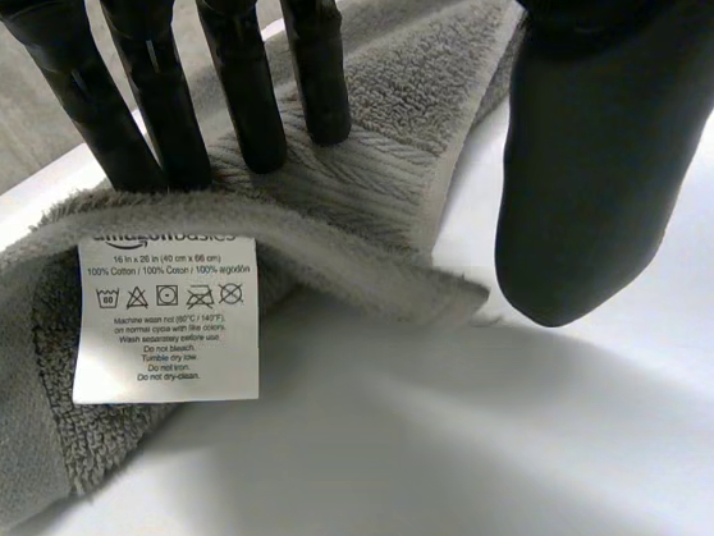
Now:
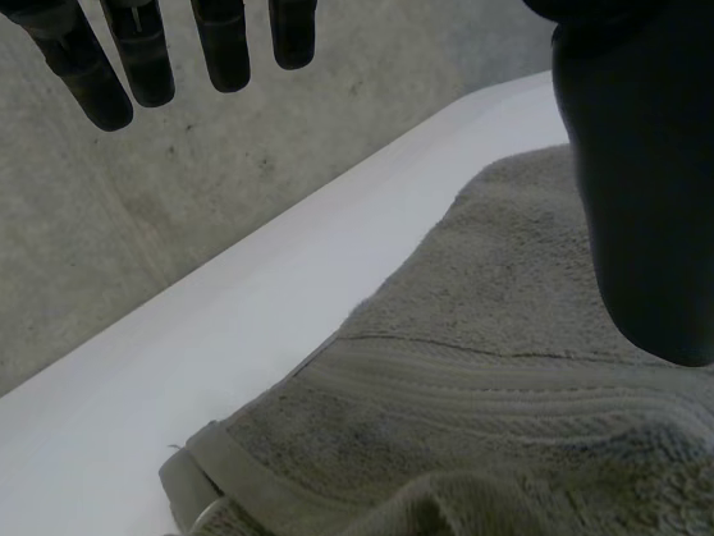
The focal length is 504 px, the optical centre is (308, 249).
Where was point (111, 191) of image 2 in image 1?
out of view
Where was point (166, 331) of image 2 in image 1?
[31, 204]
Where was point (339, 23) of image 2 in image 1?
out of view
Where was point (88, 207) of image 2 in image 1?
out of view
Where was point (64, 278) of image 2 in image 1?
out of view
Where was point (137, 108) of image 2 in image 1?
out of view
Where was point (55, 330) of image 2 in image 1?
out of view
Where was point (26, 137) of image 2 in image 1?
out of view
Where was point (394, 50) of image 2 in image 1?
out of view
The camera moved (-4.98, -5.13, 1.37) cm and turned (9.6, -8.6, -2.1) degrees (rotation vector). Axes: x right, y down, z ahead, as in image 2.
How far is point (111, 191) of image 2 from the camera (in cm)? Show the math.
In image 1: out of view, so can't triangulate
Estimated depth: about 62.4 cm
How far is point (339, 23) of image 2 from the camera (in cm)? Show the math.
In image 1: out of view, so can't triangulate
Estimated depth: about 78.4 cm
